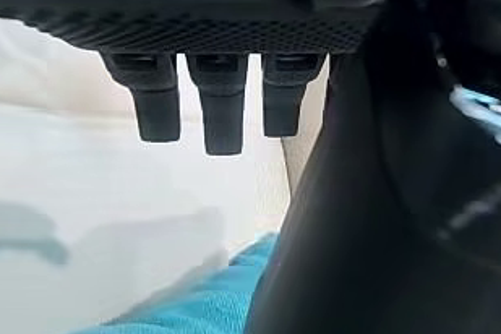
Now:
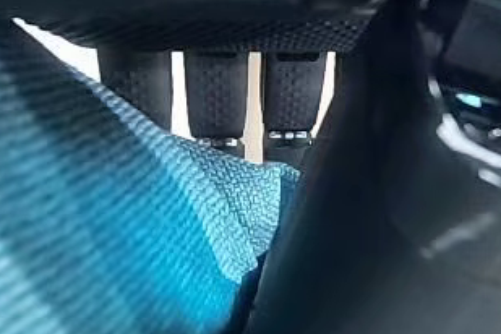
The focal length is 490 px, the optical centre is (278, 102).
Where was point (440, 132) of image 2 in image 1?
moved
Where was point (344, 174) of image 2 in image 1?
on the gripper
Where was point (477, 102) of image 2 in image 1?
moved
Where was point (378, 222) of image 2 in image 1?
on the gripper
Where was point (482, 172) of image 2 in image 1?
moved
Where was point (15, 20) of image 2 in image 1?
on the gripper
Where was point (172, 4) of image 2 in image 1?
on the gripper
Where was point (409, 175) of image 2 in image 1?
on the gripper
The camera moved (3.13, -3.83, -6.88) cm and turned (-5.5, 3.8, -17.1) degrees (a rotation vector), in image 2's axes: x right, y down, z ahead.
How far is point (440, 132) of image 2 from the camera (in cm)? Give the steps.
Match in image 1: it moved, so can't triangulate
Estimated depth ≈ 6.4 cm
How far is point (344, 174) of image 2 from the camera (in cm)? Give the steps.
Match in image 1: it moves with the camera, so can't triangulate
Estimated depth ≈ 7.7 cm
